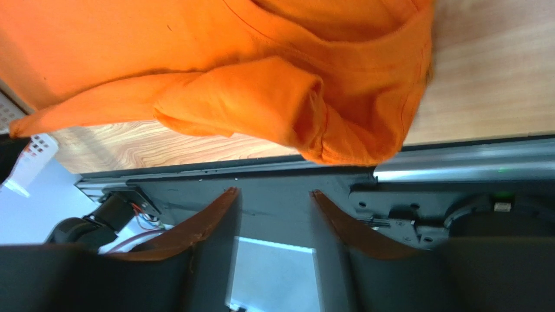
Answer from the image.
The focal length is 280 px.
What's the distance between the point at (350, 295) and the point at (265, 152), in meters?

About 0.188 meters apart.

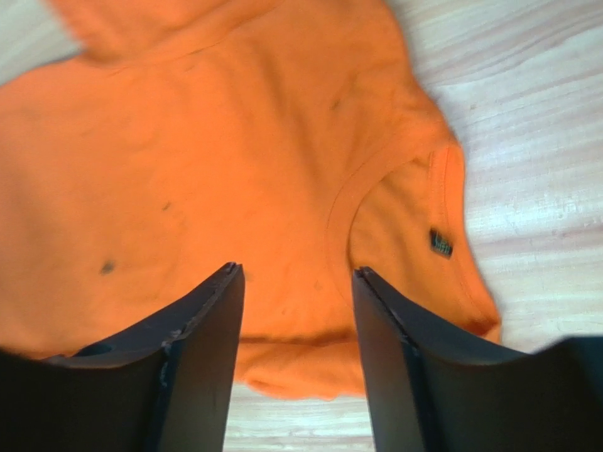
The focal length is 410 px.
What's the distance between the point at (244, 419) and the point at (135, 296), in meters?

About 0.180 meters apart.

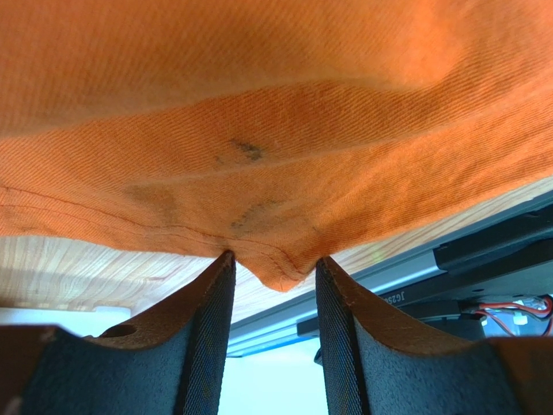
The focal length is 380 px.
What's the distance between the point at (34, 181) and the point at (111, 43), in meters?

About 0.051 meters apart.

